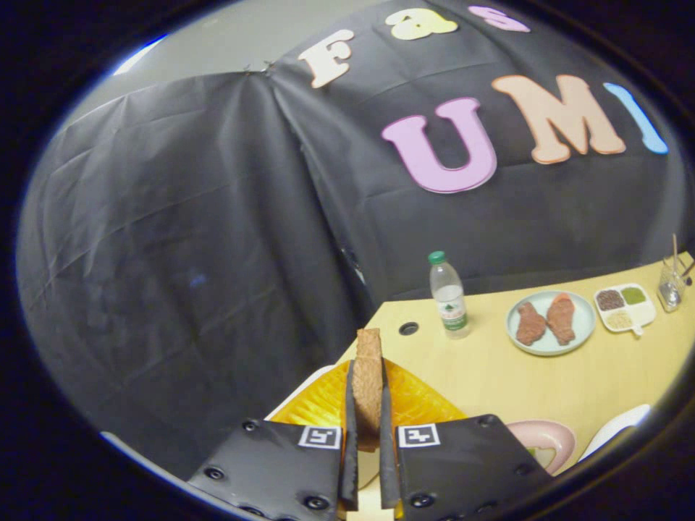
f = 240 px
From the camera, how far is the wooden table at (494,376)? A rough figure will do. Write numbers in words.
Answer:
Twelve inches.
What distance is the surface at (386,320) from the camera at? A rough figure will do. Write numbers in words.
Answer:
Twenty-five inches.
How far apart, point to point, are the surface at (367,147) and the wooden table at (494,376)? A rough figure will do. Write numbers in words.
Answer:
Twenty-eight inches.
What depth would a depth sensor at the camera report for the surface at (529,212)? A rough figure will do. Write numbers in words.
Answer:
Eighteen inches.
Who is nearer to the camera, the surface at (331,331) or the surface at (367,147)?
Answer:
The surface at (367,147).
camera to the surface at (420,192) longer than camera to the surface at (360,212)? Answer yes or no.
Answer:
No.
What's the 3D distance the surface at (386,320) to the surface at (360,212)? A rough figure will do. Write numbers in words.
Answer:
Fifteen inches.
